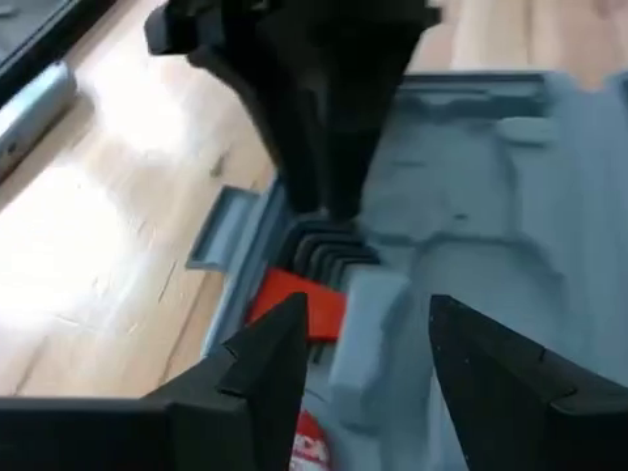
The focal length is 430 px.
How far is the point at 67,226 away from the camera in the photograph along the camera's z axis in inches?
9.34

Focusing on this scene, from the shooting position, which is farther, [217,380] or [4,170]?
[4,170]

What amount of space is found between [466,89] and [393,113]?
3.6 centimetres

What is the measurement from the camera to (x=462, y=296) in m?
0.155

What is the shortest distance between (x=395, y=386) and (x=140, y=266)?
13.5cm

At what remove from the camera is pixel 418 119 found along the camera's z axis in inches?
8.20

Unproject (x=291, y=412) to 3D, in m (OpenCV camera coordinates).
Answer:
(-0.004, 0.035, 0.084)

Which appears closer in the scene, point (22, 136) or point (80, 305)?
point (80, 305)

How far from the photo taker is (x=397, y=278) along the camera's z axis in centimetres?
15.1

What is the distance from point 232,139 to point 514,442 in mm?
220

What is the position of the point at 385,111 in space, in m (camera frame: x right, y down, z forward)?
(0.027, -0.046, 0.157)

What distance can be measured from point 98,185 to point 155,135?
4.6 centimetres

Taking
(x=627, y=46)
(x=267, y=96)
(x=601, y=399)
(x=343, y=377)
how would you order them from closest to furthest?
(x=601, y=399), (x=343, y=377), (x=267, y=96), (x=627, y=46)

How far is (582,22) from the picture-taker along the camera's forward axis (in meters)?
0.239

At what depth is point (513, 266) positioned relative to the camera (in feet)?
0.513

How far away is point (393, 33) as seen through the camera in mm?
146

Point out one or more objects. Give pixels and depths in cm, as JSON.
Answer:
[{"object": "red tool holder", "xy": [325, 313], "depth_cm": 15.5}]

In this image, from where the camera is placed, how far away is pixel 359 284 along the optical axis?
0.153 meters
